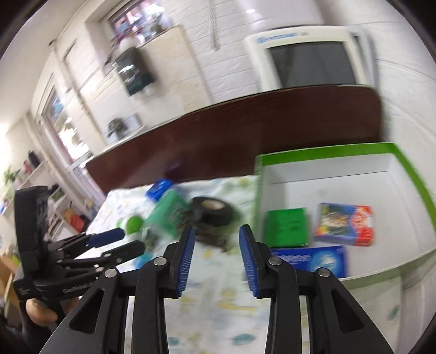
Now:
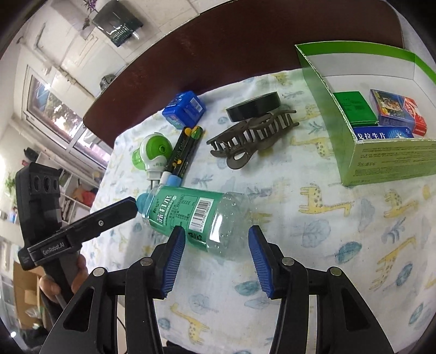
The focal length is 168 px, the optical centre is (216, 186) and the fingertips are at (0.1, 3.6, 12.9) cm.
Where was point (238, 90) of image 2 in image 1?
[207, 188]
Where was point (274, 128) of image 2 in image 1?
[216, 238]
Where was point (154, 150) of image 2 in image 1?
[133, 227]
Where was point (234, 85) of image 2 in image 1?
[205, 183]
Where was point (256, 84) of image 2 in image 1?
[222, 186]
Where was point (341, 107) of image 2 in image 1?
[271, 231]
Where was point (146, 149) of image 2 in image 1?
[127, 224]
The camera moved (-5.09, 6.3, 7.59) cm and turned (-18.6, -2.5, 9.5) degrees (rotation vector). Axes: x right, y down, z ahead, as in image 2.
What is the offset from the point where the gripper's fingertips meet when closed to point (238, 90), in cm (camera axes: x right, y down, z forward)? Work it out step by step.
Same point in image 1: (207, 188)
Lens distortion: too large to triangulate
Depth by eye: about 26.3 cm
Right of the camera: about 3.8 cm
Down from the camera: about -17.0 cm
Offset = (right, down, depth) - fingertips = (3.8, -17.0, 26.3) - (0.1, 3.6, 12.9) = (3.7, -20.6, 13.4) cm
Would closing now pinch that exact spot? no
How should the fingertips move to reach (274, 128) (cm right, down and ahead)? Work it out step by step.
Same point in image 1: (216, 238)
Lens distortion: too large to triangulate
Depth by eye: about 18.1 cm
Right of the camera: about 6.7 cm
Down from the camera: about -6.8 cm
Offset = (right, down, depth) - fingertips = (6.7, -6.8, 18.1) - (0.1, 3.6, 12.9) = (6.6, -10.4, 5.2) cm
Would closing now pinch that exact spot? no
